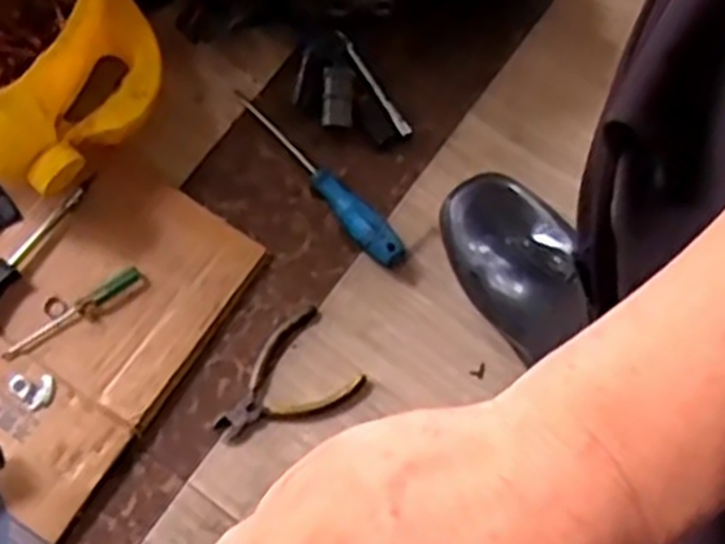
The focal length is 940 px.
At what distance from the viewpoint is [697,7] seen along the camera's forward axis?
1.085 feet

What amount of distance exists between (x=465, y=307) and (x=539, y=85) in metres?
0.211

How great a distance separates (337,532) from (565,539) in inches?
2.17

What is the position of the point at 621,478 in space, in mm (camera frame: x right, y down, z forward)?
(64, 51, 233)

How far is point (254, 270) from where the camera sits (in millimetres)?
740

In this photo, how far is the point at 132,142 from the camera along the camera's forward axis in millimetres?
734

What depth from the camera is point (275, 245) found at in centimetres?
75.0

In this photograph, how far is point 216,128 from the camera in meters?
0.772

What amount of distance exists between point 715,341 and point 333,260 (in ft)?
1.731

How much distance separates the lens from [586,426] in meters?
0.239

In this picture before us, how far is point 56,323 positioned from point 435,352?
292 millimetres

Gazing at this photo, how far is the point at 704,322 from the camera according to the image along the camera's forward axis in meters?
0.240

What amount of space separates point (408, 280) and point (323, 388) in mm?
110

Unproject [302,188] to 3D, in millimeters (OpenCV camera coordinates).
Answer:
(-49, -69, 765)

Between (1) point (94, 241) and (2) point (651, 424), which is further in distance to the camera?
(1) point (94, 241)

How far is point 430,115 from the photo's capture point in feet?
2.584

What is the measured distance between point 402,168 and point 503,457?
0.547m

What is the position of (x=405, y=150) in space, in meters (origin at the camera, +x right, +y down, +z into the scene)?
(0.035, -0.101, 0.775)

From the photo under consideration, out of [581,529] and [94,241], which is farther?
[94,241]

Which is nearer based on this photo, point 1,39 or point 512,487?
point 512,487

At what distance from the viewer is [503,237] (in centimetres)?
72.5
